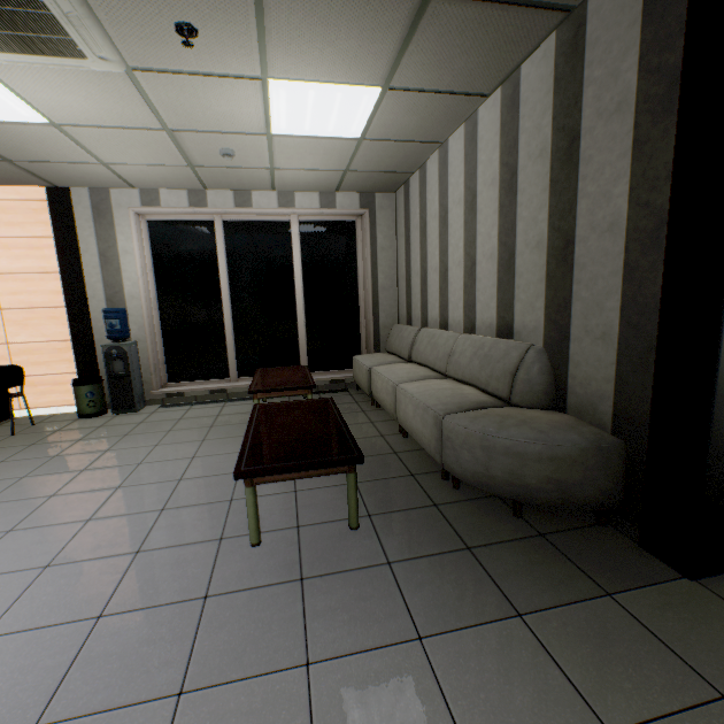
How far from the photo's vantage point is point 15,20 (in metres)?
2.20

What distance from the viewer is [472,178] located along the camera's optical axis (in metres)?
3.77

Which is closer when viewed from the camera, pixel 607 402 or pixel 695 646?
pixel 695 646

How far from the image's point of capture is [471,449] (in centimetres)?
260

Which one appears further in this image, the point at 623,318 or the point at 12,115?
the point at 12,115

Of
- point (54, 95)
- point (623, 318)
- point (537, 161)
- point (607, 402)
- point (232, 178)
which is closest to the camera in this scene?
point (623, 318)

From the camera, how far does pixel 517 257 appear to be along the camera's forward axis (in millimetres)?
3157

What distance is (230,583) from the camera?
2.02 m

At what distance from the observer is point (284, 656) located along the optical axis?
5.18 ft

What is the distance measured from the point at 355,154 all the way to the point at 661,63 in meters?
3.28

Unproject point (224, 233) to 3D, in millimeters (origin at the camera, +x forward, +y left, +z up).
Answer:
(5969, 2226, 2072)

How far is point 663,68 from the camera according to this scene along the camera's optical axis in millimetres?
1897

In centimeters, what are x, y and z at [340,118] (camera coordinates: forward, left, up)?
(365, 21, 240)

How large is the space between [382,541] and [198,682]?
116 centimetres

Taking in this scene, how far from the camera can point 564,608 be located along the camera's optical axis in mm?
1769

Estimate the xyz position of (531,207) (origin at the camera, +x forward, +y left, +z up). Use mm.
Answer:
(2943, -1351, 1229)

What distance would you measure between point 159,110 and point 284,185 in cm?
236

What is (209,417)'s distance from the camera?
201 inches

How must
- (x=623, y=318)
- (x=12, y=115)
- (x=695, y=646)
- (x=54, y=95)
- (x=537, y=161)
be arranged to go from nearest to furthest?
(x=695, y=646)
(x=623, y=318)
(x=537, y=161)
(x=54, y=95)
(x=12, y=115)

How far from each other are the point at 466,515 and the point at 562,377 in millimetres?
1237

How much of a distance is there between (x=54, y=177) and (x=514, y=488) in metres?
6.51

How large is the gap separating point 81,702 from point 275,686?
0.75 metres

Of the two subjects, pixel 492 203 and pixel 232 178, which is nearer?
pixel 492 203
